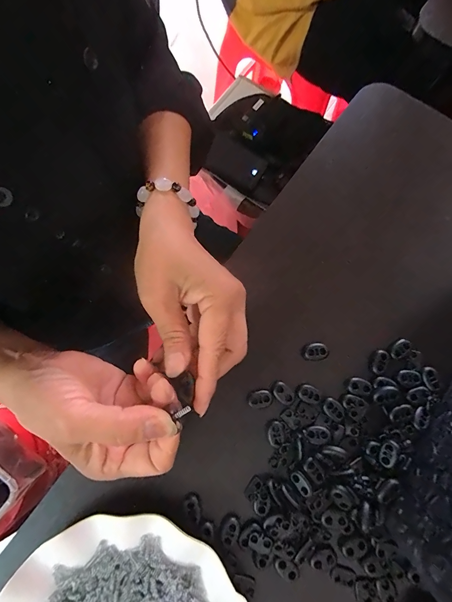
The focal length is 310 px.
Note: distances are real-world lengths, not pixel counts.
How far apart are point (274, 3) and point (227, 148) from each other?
0.265 m

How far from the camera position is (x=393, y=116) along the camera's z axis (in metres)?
0.344

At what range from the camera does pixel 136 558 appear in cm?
23.3

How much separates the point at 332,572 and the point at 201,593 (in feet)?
0.338

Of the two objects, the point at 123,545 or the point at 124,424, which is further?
the point at 123,545

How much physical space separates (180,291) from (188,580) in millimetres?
214

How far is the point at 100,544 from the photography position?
9.27 inches

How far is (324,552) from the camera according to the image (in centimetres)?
24.6

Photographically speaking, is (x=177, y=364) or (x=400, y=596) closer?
(x=177, y=364)

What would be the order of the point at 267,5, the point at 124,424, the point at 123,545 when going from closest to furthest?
the point at 124,424
the point at 123,545
the point at 267,5

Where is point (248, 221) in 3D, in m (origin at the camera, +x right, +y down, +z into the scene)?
(0.047, -0.165, 0.645)

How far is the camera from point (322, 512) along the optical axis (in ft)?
0.805

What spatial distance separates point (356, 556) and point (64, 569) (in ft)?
0.735

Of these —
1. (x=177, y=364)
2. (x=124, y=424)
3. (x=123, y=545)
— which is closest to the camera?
(x=124, y=424)

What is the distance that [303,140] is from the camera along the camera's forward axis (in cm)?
62.2

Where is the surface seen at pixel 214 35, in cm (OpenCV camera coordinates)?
(-2.7, -63.0, 74.0)

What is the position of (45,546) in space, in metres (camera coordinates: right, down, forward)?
(-0.133, 0.181, 0.230)

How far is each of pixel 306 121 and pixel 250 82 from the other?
0.179m

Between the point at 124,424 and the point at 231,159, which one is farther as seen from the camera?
the point at 231,159

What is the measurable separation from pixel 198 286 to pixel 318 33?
0.738m

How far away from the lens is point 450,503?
196 millimetres

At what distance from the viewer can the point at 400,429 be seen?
258 mm

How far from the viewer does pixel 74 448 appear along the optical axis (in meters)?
0.198
